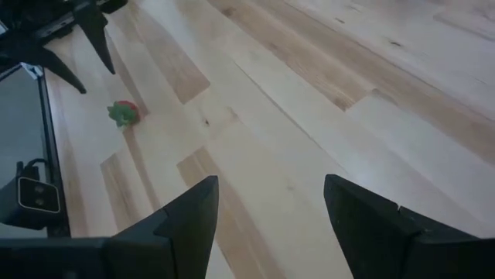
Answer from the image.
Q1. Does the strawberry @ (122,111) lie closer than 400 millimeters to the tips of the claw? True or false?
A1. True.

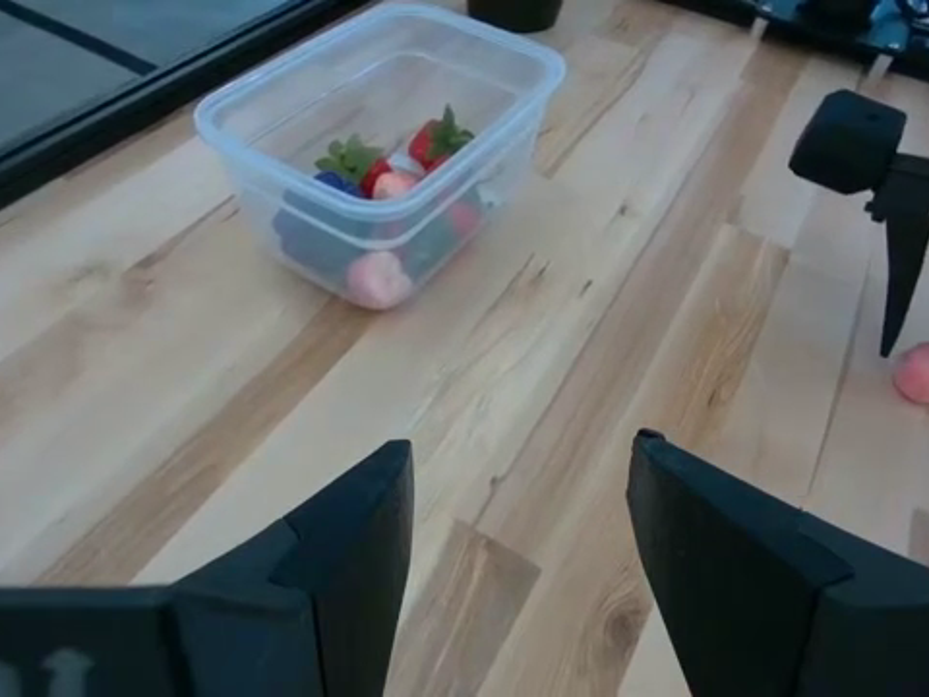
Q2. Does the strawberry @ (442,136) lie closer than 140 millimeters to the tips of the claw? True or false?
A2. False.

